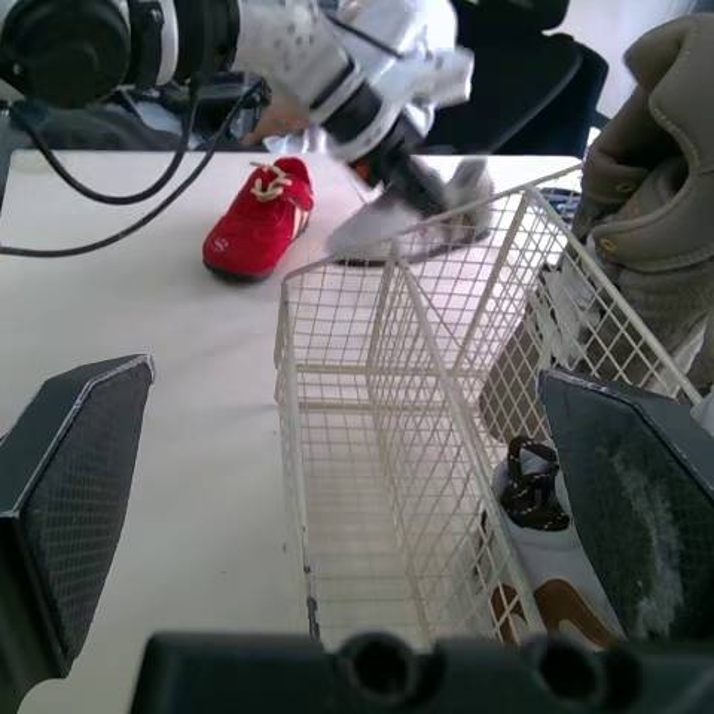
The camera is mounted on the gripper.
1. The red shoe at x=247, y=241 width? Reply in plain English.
About 0.064 meters across.
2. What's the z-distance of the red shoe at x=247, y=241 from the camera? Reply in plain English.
I'd say 0.496 meters.
